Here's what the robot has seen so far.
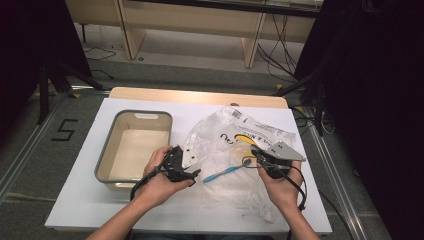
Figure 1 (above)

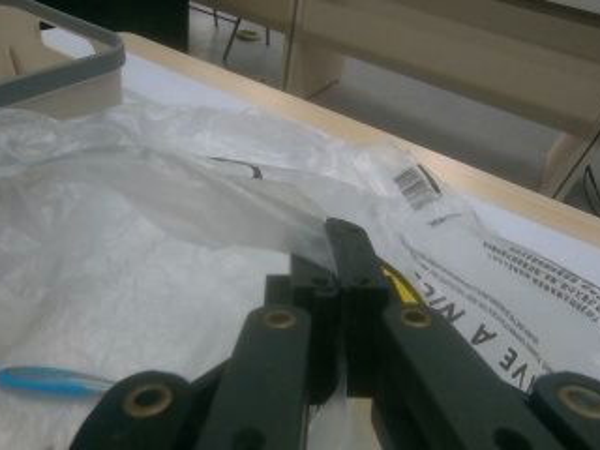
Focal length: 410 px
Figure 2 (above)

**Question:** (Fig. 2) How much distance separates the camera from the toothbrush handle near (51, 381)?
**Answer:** 20.8 cm

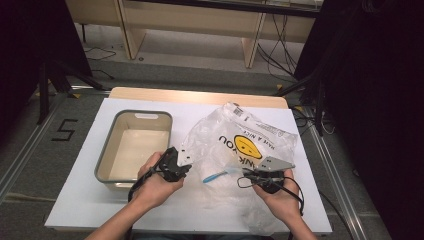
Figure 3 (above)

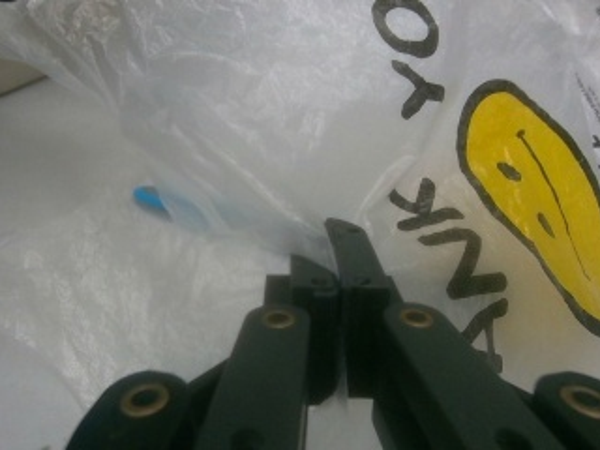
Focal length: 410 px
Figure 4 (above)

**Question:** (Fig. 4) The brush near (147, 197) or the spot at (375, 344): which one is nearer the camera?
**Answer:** the spot at (375, 344)

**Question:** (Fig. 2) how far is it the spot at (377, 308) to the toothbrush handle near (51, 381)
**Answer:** 20.4 cm

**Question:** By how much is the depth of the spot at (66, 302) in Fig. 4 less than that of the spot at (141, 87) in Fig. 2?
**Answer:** 30.5 cm

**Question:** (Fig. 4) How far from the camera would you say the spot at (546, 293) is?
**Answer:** 18.5 cm

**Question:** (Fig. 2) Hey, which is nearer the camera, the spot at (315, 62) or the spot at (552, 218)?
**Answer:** the spot at (552, 218)

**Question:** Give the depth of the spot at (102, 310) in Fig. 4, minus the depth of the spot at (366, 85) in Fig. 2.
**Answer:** -220.8 cm

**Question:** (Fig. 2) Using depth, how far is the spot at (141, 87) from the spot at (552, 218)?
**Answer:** 48.2 cm

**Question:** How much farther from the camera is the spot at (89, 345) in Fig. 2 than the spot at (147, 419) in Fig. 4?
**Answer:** 17.5 cm

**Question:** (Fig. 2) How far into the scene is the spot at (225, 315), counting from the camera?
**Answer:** 25.5 cm

